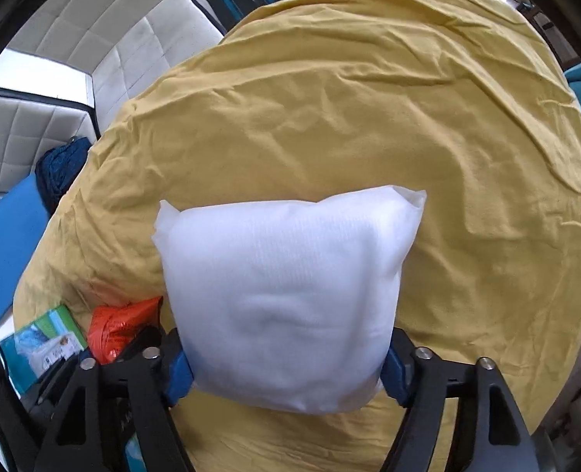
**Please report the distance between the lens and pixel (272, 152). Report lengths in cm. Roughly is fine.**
9

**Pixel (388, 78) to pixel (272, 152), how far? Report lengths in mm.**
59

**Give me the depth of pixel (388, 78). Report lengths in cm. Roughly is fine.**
8

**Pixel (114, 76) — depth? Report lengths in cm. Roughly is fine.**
40

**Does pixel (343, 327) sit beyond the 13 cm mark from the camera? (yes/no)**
no

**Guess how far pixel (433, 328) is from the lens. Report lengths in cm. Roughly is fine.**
10

